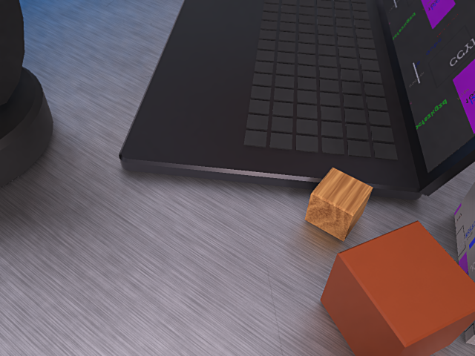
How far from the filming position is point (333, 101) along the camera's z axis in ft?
1.167

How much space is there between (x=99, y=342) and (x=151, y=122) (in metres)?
0.165

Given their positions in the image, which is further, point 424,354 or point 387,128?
point 387,128

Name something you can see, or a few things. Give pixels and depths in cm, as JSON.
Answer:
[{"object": "block", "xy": [399, 295], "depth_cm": 19.7}]

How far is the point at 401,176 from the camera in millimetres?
302

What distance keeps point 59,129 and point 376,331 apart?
27.0cm

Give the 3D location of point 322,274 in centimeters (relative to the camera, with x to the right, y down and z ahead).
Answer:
(5.1, 5.8, 26.1)

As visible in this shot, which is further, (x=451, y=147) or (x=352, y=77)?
(x=352, y=77)

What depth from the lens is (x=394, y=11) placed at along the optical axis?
1.412ft

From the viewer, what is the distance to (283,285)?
25.5 centimetres

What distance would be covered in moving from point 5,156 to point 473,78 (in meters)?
0.311

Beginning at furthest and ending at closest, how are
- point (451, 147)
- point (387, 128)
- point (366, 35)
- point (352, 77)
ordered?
point (366, 35)
point (352, 77)
point (387, 128)
point (451, 147)

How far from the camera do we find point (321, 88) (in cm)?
36.7

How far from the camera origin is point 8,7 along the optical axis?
28.2 centimetres

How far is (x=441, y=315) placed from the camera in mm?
191

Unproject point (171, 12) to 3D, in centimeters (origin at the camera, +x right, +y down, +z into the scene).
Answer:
(-7.2, -18.0, 47.4)

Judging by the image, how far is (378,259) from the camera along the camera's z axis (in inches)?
8.26

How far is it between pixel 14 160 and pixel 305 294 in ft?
0.684
